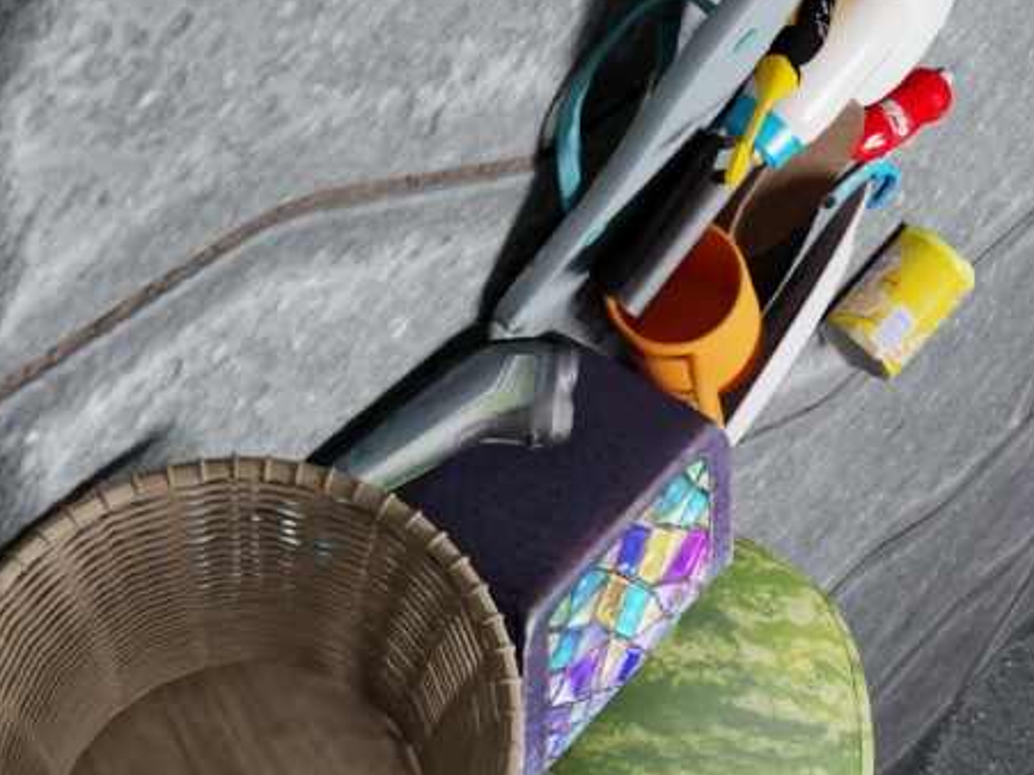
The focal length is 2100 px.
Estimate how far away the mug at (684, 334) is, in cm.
116.5
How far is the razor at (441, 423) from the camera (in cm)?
103.2
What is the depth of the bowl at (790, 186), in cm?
122.3
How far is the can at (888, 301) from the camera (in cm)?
154.4
